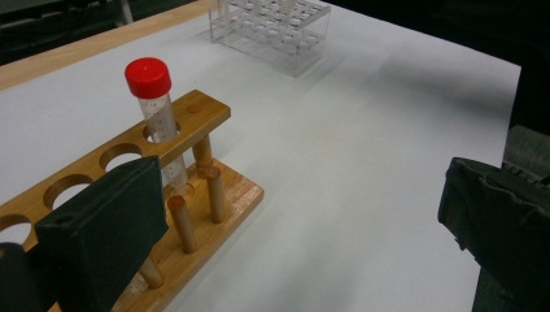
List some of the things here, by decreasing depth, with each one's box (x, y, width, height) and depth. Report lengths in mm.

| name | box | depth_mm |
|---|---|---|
| clear plastic tube rack | [209, 0, 122, 77] | 353 |
| wooden test tube rack | [0, 91, 263, 220] | 191 |
| test tube with red cap | [125, 57, 63, 134] | 136 |

